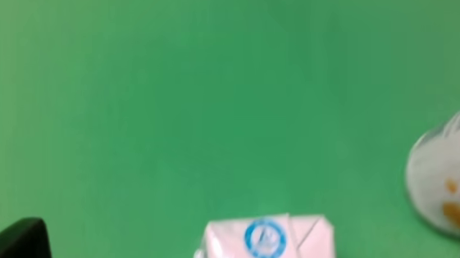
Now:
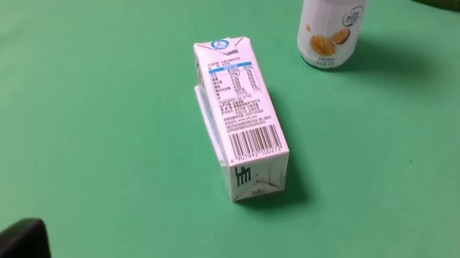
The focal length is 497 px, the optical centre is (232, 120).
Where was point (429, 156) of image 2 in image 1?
out of view
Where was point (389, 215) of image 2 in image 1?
out of view
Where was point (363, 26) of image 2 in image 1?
out of view
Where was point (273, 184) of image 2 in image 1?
out of view
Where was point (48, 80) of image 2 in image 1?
out of view
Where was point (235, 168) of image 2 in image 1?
out of view
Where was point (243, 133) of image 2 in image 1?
out of view
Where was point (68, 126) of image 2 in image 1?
out of view
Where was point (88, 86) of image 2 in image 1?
out of view
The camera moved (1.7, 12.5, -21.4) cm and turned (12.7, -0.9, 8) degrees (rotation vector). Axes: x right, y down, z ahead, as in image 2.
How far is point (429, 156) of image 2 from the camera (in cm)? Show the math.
In image 1: out of view, so can't triangulate
Depth ≈ 36.2 cm
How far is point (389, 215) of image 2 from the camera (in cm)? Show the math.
In image 1: out of view, so can't triangulate
Depth ≈ 33.8 cm
